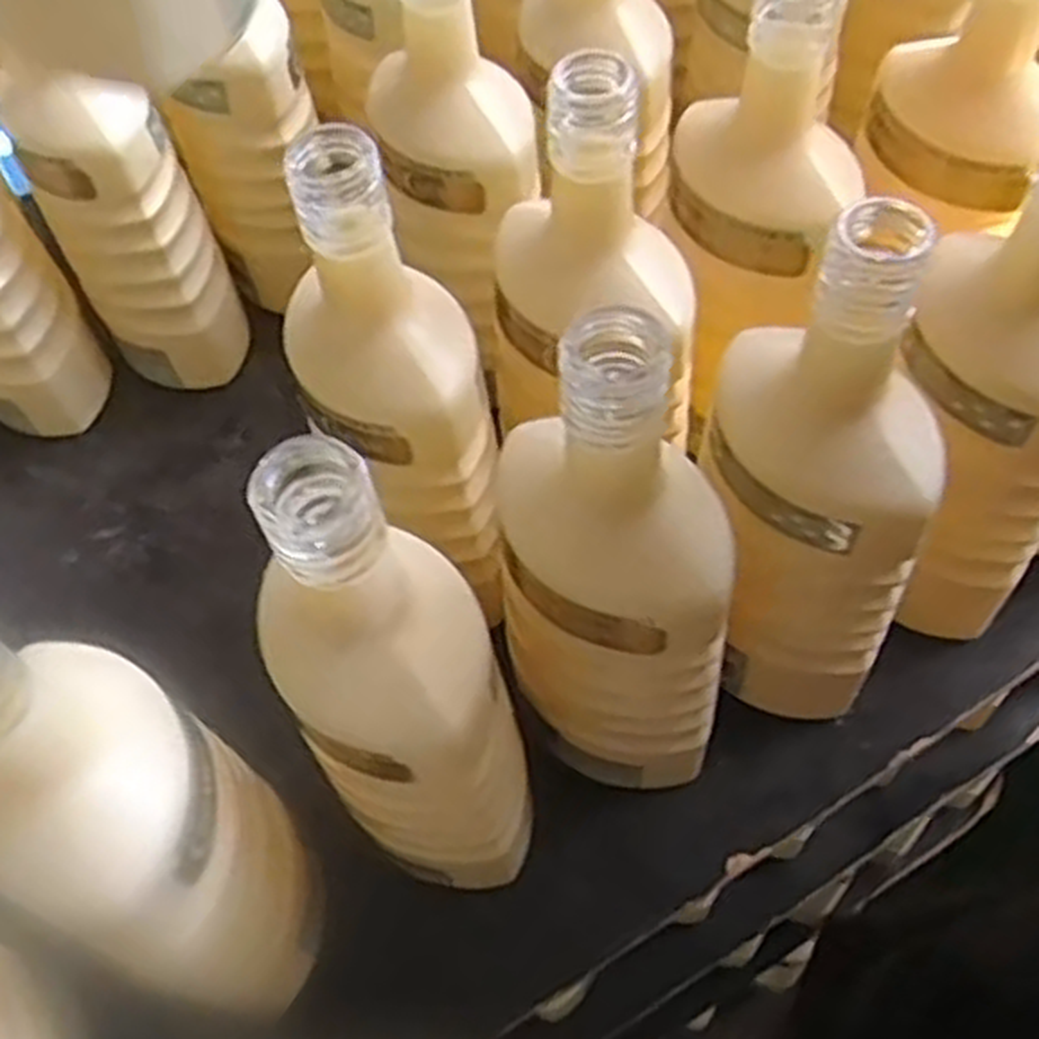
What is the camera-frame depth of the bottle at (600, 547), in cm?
36.2
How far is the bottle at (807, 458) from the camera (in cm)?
39.5
